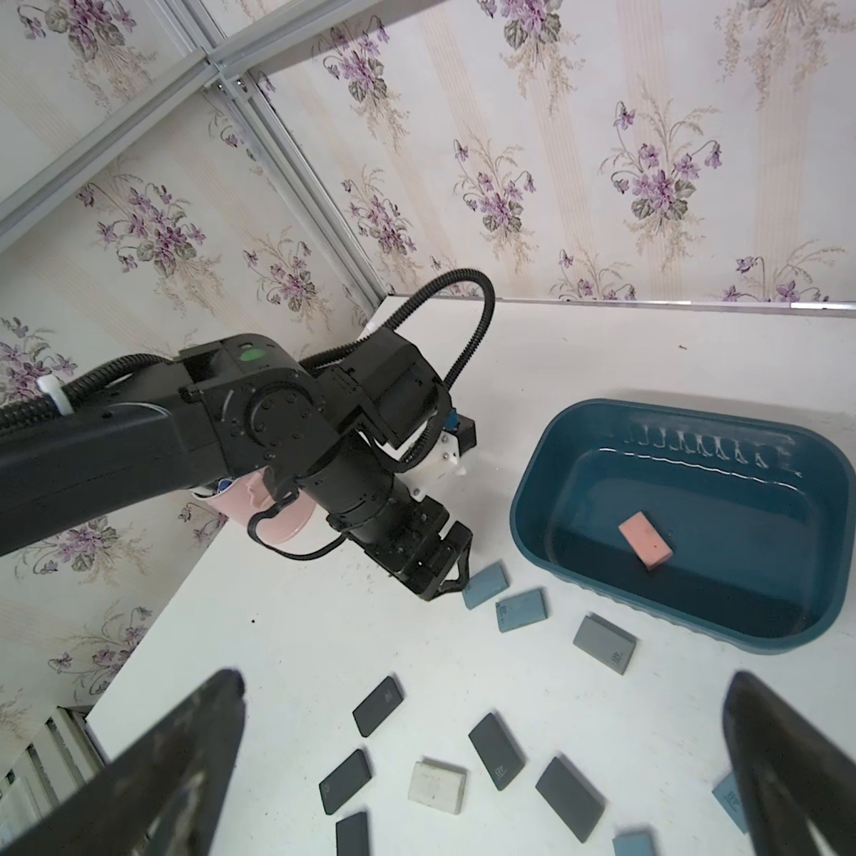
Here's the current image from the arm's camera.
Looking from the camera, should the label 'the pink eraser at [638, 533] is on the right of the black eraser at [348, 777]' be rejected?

no

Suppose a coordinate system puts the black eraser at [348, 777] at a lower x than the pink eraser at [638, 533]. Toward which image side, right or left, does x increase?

right

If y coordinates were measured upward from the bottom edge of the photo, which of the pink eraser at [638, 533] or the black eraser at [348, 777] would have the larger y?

the pink eraser

